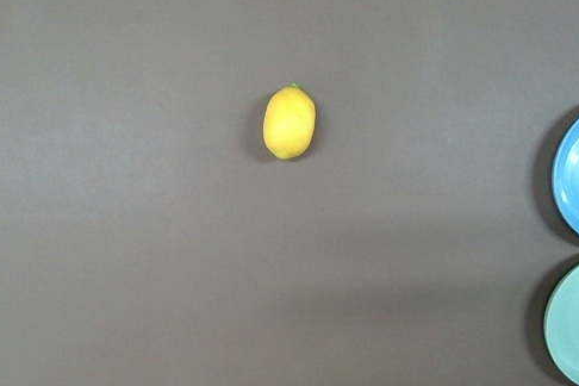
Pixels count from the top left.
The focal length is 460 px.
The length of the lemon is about nine centimetres.
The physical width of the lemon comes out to six centimetres.
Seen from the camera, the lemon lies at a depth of fifty-four centimetres.
